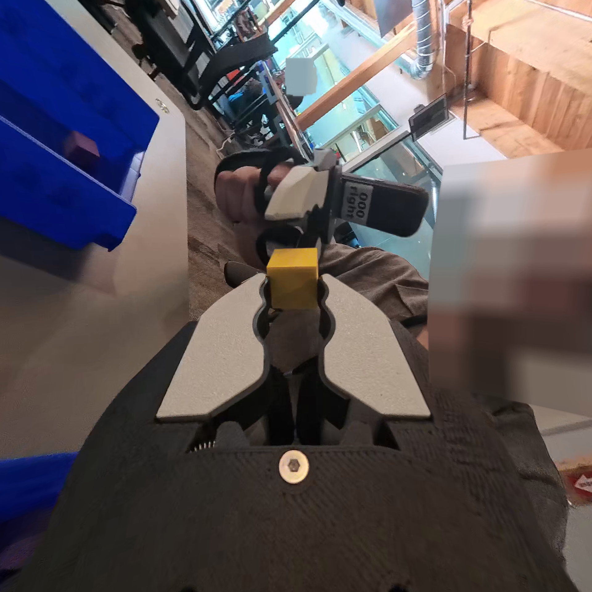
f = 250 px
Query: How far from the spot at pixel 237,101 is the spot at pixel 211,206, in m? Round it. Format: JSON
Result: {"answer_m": 2.9}
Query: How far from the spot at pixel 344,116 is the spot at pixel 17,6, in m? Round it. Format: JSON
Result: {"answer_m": 5.2}
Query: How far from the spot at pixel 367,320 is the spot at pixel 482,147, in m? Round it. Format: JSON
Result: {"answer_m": 4.6}
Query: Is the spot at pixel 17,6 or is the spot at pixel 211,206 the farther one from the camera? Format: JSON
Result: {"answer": "spot at pixel 211,206"}
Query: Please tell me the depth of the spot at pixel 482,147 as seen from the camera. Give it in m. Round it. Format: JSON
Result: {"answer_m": 3.4}
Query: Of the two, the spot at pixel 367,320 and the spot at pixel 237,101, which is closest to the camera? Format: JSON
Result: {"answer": "spot at pixel 367,320"}
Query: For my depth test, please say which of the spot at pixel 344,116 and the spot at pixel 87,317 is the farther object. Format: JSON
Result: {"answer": "spot at pixel 344,116"}
